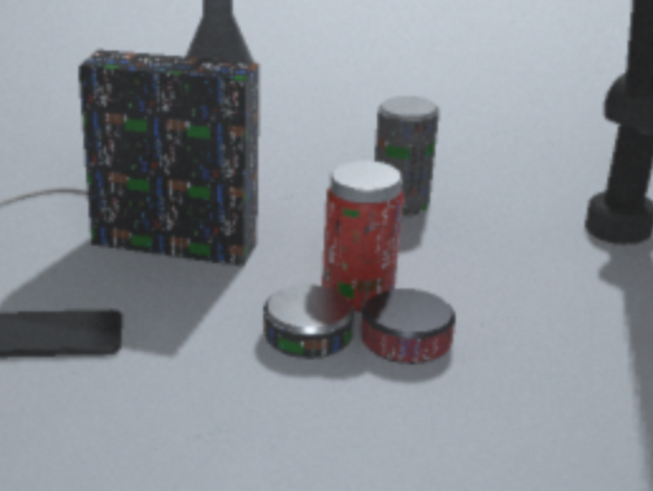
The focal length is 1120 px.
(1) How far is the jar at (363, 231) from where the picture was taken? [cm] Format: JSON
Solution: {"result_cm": 108}
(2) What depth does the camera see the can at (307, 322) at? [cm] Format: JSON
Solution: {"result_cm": 104}
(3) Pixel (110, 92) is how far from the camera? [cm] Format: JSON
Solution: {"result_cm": 113}
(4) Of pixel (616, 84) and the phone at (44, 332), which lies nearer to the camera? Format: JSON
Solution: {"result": "phone at (44, 332)"}
